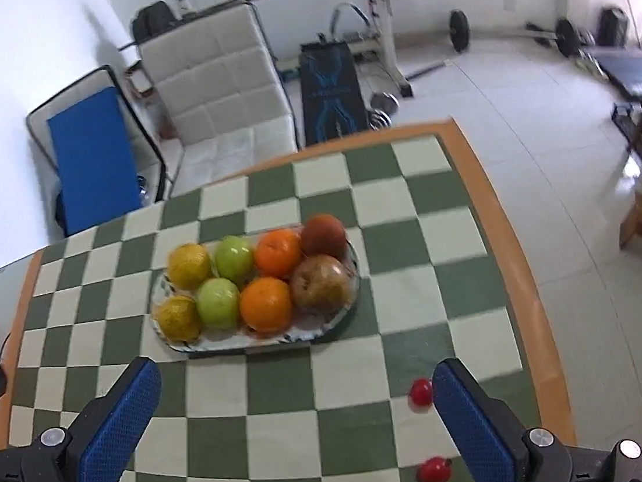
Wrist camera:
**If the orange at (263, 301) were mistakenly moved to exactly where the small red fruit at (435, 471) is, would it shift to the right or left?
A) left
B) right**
B) right

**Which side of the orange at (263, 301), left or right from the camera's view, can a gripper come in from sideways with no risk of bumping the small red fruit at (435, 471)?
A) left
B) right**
A) left

